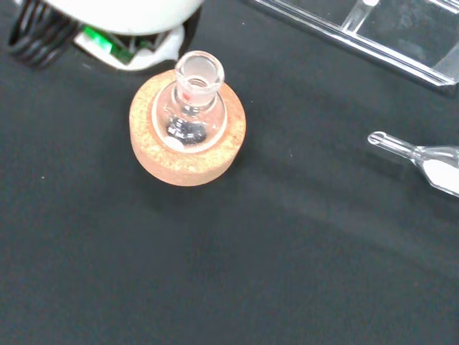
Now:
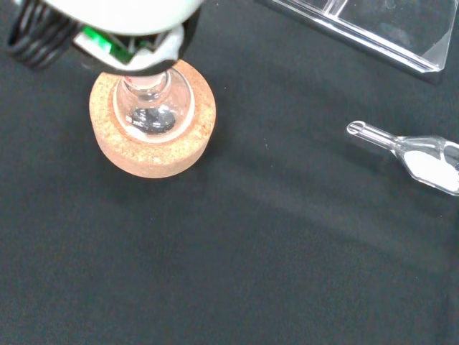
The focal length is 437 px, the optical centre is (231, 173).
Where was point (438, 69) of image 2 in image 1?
[453, 82]
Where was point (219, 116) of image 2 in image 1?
[248, 128]
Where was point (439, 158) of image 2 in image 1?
[456, 166]
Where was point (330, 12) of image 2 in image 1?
[348, 29]
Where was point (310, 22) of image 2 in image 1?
[331, 39]
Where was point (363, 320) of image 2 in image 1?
[387, 322]
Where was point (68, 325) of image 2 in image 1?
[110, 325]
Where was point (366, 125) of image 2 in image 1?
[387, 135]
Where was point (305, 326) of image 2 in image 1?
[332, 328]
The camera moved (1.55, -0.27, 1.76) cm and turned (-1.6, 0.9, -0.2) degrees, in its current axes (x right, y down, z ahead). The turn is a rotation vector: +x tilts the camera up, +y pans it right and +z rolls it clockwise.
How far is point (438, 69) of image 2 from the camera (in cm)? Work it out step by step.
In image 1: (453, 82)
Lens distortion: small
Corrected for the turn = (453, 82) rotated by (1.6, -0.9, 0.2) degrees = (446, 71)
Disparity in x = 446 - 438 = 8 px, too small to triangulate
Depth by eye ~ 37.7 cm
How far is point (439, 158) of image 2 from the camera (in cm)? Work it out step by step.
In image 1: (456, 166)
Lens distortion: small
Corrected for the turn = (456, 166) rotated by (1.6, -0.9, 0.2) degrees = (448, 155)
Disparity in x = 448 - 439 = 9 px, too small to triangulate
Depth by eye ~ 33.4 cm
